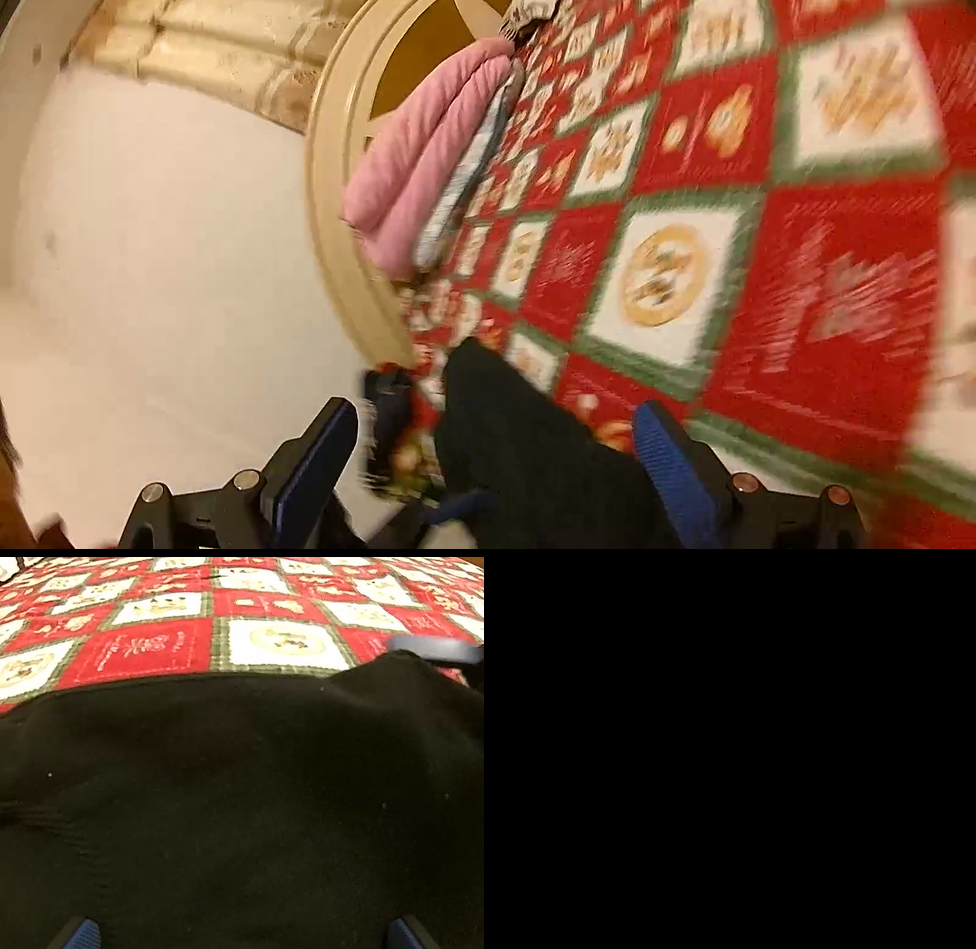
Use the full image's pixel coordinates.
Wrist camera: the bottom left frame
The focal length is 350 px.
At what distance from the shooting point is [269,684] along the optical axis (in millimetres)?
140

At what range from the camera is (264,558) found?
1.708ft

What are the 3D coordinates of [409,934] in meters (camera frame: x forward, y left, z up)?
(0.080, -0.049, -0.050)

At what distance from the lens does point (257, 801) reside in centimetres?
11.8

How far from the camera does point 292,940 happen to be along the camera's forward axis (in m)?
0.090

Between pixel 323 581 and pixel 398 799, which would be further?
pixel 323 581

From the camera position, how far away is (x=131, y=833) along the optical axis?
0.110 metres

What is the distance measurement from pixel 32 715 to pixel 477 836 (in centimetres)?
18.8

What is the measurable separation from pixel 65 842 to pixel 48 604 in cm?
41.2

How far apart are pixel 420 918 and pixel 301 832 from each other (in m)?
0.051

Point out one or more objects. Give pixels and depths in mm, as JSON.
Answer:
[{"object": "black pants", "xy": [227, 825], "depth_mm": 112}]

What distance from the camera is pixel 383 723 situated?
0.416 ft

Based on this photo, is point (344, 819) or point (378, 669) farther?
point (378, 669)

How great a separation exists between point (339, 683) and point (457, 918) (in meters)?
0.109

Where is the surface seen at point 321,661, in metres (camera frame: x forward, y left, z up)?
(0.211, -0.050, 0.060)

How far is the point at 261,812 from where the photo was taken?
0.116 m

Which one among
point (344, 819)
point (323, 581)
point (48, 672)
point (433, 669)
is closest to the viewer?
point (344, 819)

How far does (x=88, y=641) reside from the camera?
0.244 m
